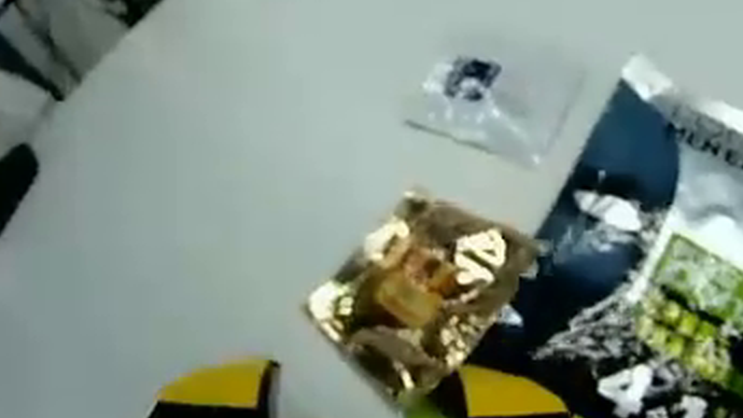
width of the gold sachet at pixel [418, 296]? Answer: 6.4 centimeters
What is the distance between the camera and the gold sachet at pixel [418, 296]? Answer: 14.3 centimeters
